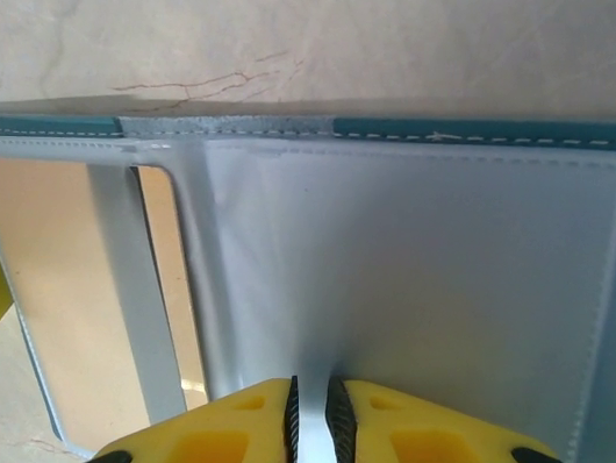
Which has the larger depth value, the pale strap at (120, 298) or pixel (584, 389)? the pale strap at (120, 298)
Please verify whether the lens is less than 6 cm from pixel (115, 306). no
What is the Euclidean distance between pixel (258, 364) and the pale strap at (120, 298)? 3.4 cm
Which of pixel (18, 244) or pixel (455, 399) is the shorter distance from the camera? pixel (455, 399)
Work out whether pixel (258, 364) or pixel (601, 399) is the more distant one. pixel (258, 364)
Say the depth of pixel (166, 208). 8.8 cm
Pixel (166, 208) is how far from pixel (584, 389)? 8.0 cm
